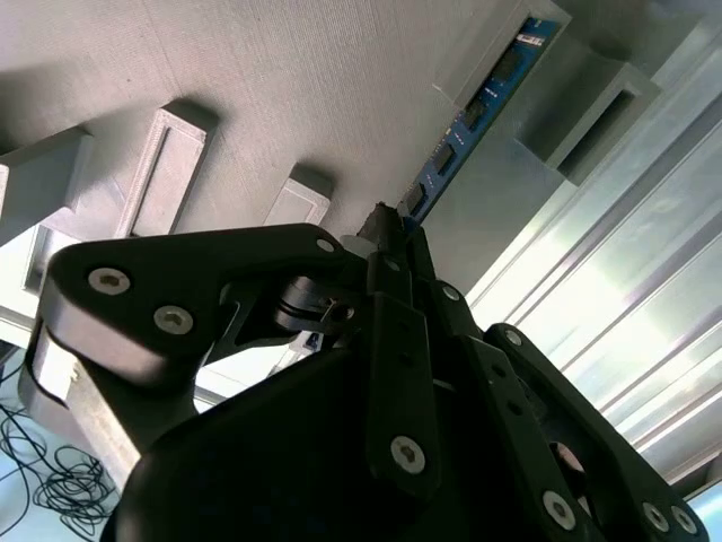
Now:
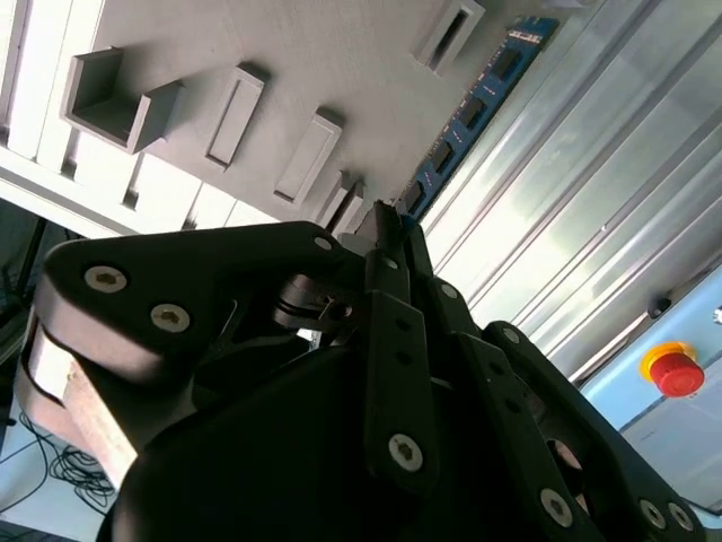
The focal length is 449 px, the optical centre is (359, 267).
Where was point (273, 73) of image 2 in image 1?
[223, 115]
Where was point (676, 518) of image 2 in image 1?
on the gripper
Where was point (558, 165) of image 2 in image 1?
[646, 242]
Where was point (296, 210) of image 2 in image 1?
hidden
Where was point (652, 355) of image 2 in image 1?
out of view
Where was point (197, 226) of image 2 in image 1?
hidden
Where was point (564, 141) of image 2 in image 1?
[658, 210]
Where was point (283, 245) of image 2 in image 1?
on the gripper
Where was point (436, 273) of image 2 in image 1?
hidden
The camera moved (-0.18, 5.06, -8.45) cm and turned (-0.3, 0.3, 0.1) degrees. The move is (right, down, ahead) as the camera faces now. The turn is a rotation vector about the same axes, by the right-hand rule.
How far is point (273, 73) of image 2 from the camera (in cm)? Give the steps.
Same point in image 1: (223, 115)
Lens distortion: small
Without the rotation = (223, 115) rotated by (0.3, -0.3, -0.1) degrees = (220, 112)
Disparity in x = 220 - 273 = -53 px
Pixels from centre = 220 - 359 = -139 px
Depth = (focal length × move right - pixels from centre × move ahead) / disparity = (449 × (-0.18) - (-139) × (-8.45)) / (-53) = (-80.82 - 1174.55) / (-53) = -1255.37 / (-53) = 23.7 cm
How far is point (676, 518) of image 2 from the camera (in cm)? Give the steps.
Same point in image 1: it moves with the camera, so can't triangulate
Estimated depth ≈ 8.4 cm
